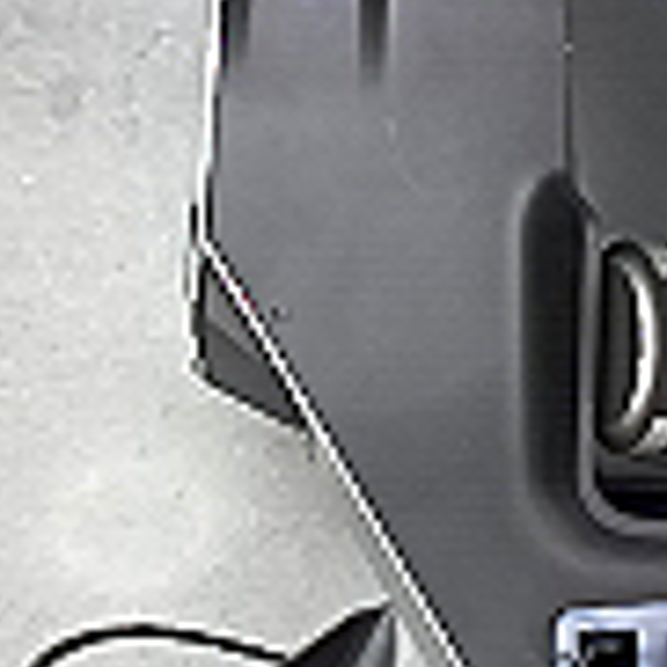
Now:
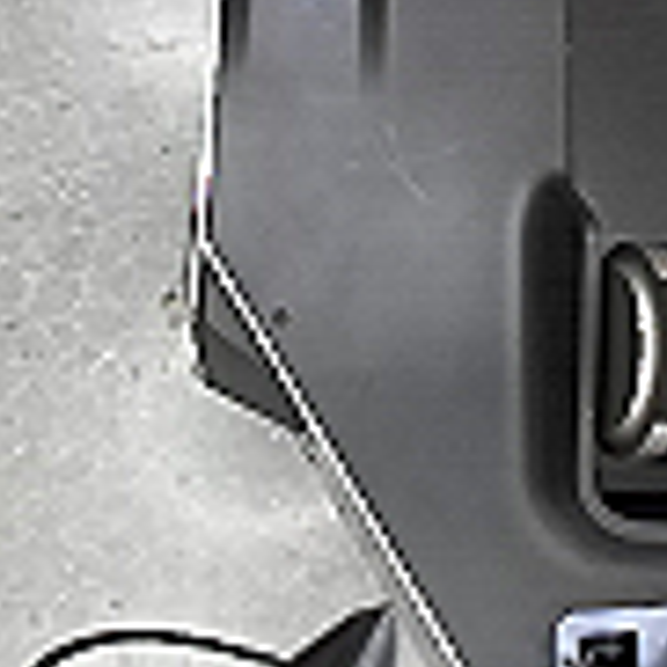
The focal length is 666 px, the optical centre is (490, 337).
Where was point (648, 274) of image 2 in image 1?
[648, 272]
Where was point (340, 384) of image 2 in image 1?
[340, 380]
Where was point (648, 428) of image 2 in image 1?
[648, 423]
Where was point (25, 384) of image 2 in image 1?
[26, 383]
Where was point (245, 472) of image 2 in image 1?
[245, 471]
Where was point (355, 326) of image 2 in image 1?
[355, 323]
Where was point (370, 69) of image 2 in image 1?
[370, 66]
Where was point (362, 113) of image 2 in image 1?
[363, 111]
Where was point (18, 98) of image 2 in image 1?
[19, 97]
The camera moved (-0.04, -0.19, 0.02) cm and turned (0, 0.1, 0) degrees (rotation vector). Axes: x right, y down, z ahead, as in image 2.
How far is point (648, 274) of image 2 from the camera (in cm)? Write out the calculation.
Match in image 1: (648, 272)
Lens distortion: small
Without the rotation = (648, 272) rotated by (0, -0.1, 0) degrees = (647, 272)
Parallax in y = 272 − 274 = -2 px, too small to triangulate
Estimated depth ≈ 36.9 cm
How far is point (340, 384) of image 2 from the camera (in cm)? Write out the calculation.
Match in image 1: (340, 380)
Lens distortion: small
Without the rotation = (340, 380) rotated by (0, -0.1, 0) degrees = (339, 380)
Parallax in y = 380 − 384 = -4 px, too small to triangulate
Estimated depth ≈ 39.2 cm
